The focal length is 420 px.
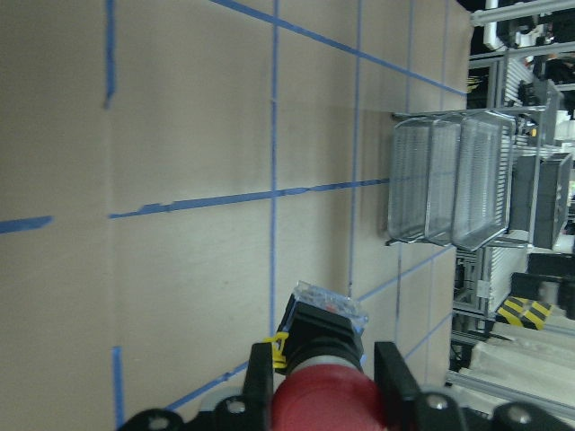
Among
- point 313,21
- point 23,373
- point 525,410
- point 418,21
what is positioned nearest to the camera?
point 525,410

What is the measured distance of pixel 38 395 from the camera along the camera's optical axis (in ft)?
1.210

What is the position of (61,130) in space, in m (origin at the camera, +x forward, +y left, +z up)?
(0.364, 0.200, 0.076)

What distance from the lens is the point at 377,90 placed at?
0.828 metres

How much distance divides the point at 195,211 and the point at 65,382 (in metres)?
0.215

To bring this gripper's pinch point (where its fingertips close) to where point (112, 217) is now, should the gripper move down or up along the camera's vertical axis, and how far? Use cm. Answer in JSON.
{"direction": "up", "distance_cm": 5.7}

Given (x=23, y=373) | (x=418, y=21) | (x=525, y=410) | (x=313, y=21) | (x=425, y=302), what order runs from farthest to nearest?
(x=425, y=302) > (x=418, y=21) > (x=313, y=21) > (x=23, y=373) > (x=525, y=410)

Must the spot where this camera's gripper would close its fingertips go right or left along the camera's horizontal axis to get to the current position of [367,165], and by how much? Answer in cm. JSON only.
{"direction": "right", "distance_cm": 14.0}

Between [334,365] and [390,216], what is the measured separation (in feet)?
2.570

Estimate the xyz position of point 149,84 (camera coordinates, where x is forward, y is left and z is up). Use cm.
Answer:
(42.8, 14.4, 13.6)

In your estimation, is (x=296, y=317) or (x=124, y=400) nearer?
(x=296, y=317)

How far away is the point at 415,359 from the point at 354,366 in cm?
111.8

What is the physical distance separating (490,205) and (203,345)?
777 millimetres

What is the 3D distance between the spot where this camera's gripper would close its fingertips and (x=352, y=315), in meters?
0.028

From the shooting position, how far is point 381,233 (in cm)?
90.9

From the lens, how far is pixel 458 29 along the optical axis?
1.183 meters

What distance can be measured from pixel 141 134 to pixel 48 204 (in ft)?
0.374

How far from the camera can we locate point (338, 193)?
2.450ft

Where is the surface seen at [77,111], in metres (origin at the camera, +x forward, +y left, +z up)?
(0.374, 0.191, 0.095)

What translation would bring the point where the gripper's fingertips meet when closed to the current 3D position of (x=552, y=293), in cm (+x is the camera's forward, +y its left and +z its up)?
(18.8, -20.8, -0.6)

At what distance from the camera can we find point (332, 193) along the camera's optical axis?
733 mm

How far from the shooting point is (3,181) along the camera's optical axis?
33.2cm

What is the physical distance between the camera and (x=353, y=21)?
2.403ft

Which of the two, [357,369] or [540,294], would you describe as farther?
[540,294]

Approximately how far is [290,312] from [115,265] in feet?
0.985

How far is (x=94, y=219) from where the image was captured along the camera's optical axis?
0.395 meters

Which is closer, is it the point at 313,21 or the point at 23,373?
the point at 23,373
